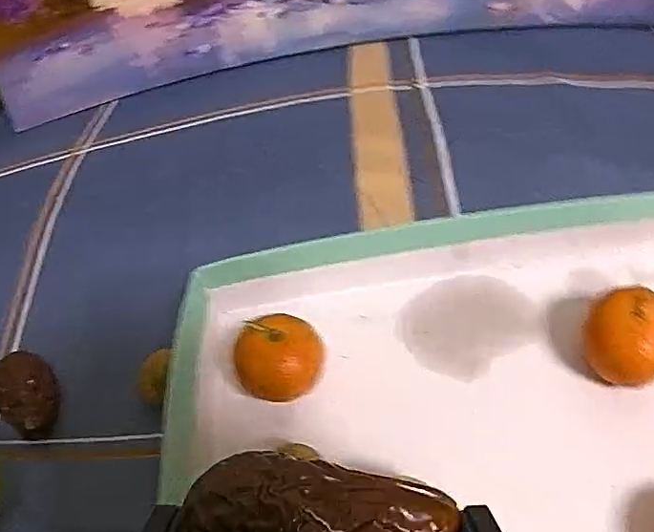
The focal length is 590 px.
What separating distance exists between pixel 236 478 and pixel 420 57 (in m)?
0.345

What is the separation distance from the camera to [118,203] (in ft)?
1.118

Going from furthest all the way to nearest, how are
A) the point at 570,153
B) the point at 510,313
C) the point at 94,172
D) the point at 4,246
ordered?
1. the point at 94,172
2. the point at 4,246
3. the point at 570,153
4. the point at 510,313

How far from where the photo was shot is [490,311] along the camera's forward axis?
0.786ft

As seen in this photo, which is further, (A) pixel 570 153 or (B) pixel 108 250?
(B) pixel 108 250

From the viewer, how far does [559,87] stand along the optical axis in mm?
337

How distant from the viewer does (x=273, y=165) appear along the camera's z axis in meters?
0.328

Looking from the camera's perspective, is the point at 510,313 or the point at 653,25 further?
the point at 653,25

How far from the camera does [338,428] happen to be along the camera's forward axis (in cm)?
21.8

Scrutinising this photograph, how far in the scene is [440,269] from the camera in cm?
25.6

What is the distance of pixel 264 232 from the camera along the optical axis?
0.294m

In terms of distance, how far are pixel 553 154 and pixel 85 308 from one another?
0.855 ft

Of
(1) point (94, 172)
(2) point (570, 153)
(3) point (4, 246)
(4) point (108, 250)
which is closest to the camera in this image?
(2) point (570, 153)

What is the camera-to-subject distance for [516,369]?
0.220 metres

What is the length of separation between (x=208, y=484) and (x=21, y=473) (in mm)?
184

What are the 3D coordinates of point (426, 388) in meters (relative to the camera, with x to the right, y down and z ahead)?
(0.039, 0.047, 0.222)

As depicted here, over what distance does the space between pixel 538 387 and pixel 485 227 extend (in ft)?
0.231

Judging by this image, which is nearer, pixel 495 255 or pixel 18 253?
pixel 495 255

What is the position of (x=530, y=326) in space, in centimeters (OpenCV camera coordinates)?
(8.4, 2.3, 23.2)

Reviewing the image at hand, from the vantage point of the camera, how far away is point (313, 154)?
327 mm

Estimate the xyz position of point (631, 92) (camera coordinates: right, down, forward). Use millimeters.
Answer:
(191, -118, 327)

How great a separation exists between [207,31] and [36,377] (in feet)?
0.930

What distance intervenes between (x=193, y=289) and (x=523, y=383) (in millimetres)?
141
